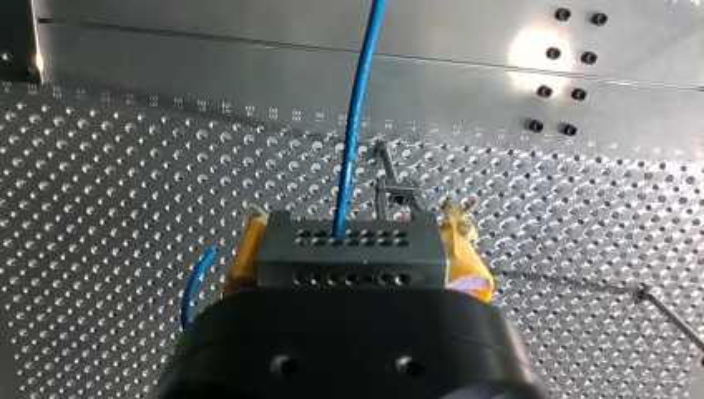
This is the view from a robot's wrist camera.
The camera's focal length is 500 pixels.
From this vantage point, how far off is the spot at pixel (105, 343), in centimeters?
54.8 centimeters

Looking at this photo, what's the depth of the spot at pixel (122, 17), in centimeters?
42.4 centimeters

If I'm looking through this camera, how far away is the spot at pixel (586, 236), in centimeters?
51.0 centimeters

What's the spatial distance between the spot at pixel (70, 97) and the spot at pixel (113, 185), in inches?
3.4 inches

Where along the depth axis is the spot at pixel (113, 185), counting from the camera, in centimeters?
47.9 centimeters

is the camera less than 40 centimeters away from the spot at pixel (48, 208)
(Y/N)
N

